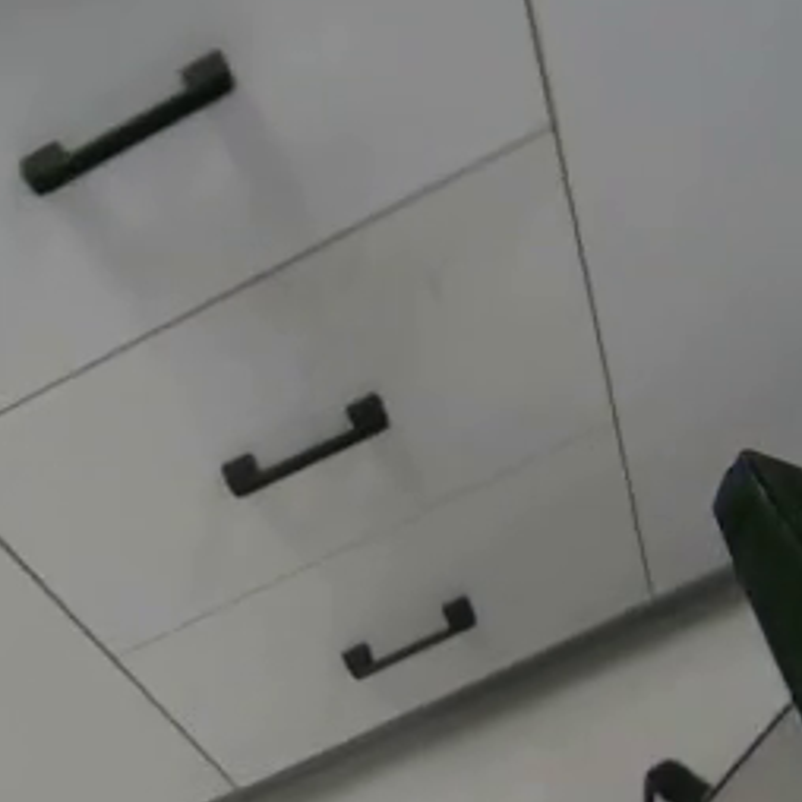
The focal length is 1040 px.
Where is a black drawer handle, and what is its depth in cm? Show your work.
Location: (52, 165)
Opposite edges: (26, 182), (230, 67)
Size in the image = √((230 − 26)² + (182 − 67)²) = 234 px
Real size ≈ 10.3 cm
Depth = focal length × real size / size in the image = 1040 × 10.3 / 234 = 45.8 cm
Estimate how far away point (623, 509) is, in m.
0.727
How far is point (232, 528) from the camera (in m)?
0.649
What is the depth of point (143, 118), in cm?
45.2
